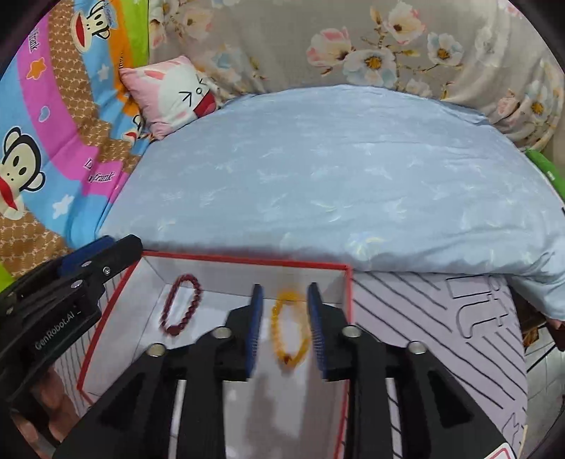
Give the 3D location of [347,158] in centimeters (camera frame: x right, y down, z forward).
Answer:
(11.0, -13.7, 35.1)

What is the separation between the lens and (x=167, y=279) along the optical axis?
0.803ft

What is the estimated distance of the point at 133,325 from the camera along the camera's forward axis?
0.195 m

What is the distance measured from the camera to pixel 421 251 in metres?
0.202

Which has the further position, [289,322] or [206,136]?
[206,136]

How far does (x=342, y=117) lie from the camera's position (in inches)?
20.53

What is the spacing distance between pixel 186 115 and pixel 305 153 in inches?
23.02

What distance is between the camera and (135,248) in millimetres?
121

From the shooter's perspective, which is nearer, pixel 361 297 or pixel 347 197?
pixel 361 297

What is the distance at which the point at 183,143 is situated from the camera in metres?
0.531

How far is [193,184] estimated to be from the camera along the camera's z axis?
0.352m

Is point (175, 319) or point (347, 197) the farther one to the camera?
point (347, 197)

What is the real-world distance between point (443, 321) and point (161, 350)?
0.794 ft

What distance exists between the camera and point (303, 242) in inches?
9.09

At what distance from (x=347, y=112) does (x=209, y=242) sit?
56.4 cm

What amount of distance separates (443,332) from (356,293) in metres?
0.108

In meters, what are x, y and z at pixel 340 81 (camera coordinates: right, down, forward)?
(0.231, -0.640, 0.706)

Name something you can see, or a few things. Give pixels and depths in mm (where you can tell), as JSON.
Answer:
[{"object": "dark red bead bracelet", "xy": [181, 304]}, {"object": "red box", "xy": [244, 262], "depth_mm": 190}, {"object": "yellow bead bracelet", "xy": [290, 328]}, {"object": "striped mat", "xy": [441, 335], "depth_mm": 161}, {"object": "light blue quilt", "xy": [335, 184], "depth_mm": 300}, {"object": "pink cat pillow", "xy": [177, 95], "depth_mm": 609}]
